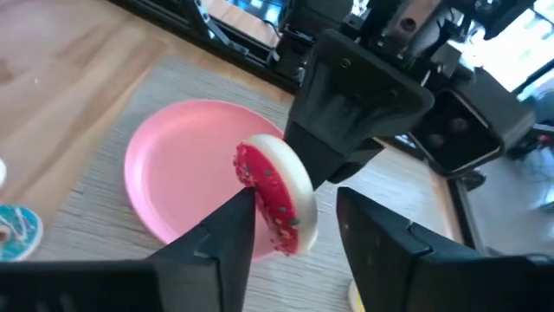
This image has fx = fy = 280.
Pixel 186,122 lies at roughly 13.0 in from the camera.
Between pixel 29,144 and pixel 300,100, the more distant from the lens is pixel 29,144.
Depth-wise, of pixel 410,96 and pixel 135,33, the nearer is pixel 410,96.
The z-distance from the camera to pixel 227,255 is 2.4 in.
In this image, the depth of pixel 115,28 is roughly 15.3 in.
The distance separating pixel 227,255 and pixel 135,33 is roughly 17.2 in.
